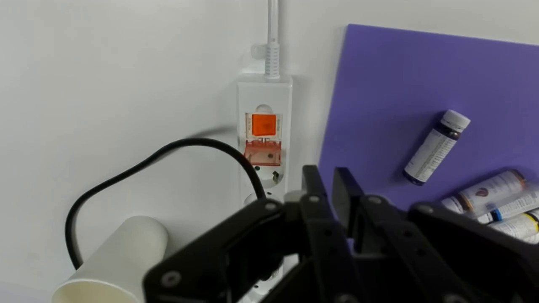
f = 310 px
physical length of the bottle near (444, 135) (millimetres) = 80
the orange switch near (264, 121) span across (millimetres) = 22
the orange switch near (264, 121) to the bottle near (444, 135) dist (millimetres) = 173
